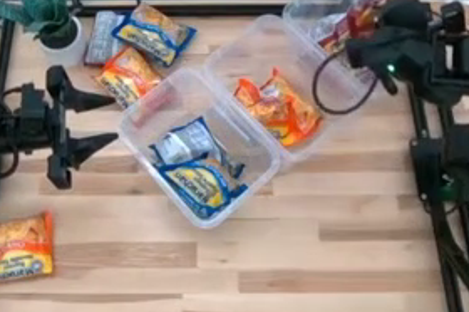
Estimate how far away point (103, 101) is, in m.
0.808
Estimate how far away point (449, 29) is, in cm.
80.9
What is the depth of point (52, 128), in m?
0.792
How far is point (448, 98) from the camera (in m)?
0.740
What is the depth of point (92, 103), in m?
0.814
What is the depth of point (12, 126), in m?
0.772
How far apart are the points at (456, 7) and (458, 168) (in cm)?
28.7
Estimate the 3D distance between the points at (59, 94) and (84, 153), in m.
0.104
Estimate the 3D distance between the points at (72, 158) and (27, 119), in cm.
8.6
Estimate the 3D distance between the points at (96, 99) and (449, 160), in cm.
60.0
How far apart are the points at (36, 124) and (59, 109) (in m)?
0.071
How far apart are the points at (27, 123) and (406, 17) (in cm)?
55.4
